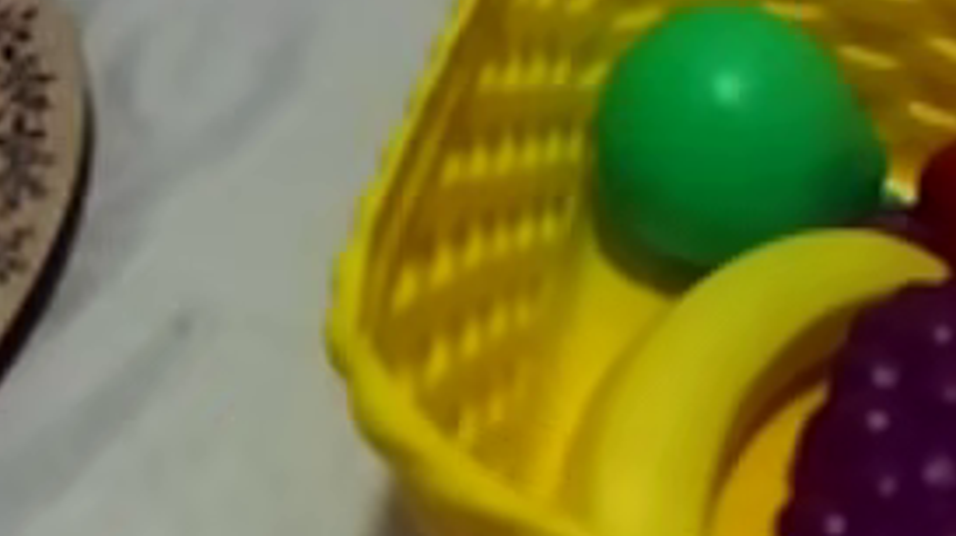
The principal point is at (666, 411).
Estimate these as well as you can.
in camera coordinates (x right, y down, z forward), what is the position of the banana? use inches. (0.8, -0.8, 12.2)
